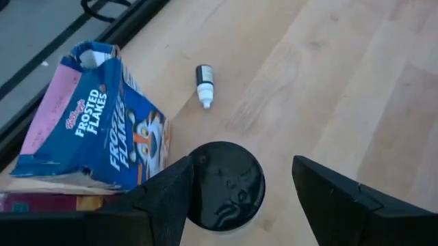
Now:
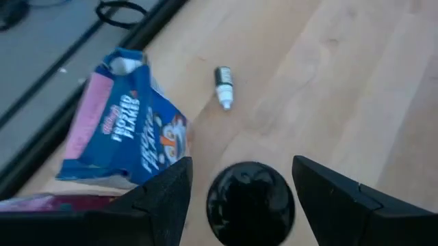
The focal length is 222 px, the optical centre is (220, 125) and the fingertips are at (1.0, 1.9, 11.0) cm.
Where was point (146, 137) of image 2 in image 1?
[115, 134]
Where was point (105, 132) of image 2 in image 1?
[68, 127]
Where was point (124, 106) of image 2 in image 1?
[90, 100]
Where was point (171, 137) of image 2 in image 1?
[145, 135]
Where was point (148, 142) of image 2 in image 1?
[117, 139]
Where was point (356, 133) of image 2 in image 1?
[334, 135]
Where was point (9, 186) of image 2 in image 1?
out of view
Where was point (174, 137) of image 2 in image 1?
[148, 135]
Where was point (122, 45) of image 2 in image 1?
[100, 39]
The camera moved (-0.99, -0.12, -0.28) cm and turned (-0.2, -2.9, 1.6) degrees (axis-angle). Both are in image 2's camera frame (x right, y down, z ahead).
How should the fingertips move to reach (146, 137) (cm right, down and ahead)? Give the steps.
In image 1: (115, 134)
Lens distortion: small
With the camera's turn undone = (115, 134) rotated by (0.2, 2.9, -1.6) degrees = (129, 136)
Parallax in x = 129 - 146 = -17 px
Pixels from centre = 129 - 220 = -91 px
Depth = (focal length * move right - pixels from centre * move ahead) / parallax = (222 * (-0.99) - (-91) * (-0.28)) / (-17) = (-219.78 - 25.48) / (-17) = -245.26 / (-17) = 14.4 cm
Right of the camera = (x - centre x) * depth / focal length = (146 - 220) * 14.4 / 222 = -4.8 cm
Down from the camera = (y - centre y) * depth / focal length = (137 - 125) * 14.4 / 222 = 0.8 cm
Offset = (right, down, depth) - fingertips = (-4.8, 0.8, 14.4) - (1.0, 1.9, 11.0) = (-5.8, -1.1, 3.4) cm
Between the fingers? no
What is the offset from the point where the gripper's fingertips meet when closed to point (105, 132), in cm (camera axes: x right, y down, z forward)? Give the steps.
In image 1: (68, 127)
Lens distortion: small
With the camera's turn undone = (68, 127) rotated by (0.2, 2.9, -1.6) degrees = (84, 130)
Parallax in x = 84 - 105 = -21 px
Pixels from centre = 84 - 220 = -136 px
Depth = (focal length * move right - pixels from centre * move ahead) / parallax = (222 * (-0.99) - (-136) * (-0.28)) / (-21) = (-219.78 - 38.08) / (-21) = -257.86 / (-21) = 12.3 cm
Right of the camera = (x - centre x) * depth / focal length = (105 - 220) * 12.3 / 222 = -6.4 cm
Down from the camera = (y - centre y) * depth / focal length = (132 - 125) * 12.3 / 222 = 0.4 cm
Offset = (right, down, depth) - fingertips = (-6.4, 0.4, 12.3) - (1.0, 1.9, 11.0) = (-7.4, -1.5, 1.3) cm
Between the fingers? no
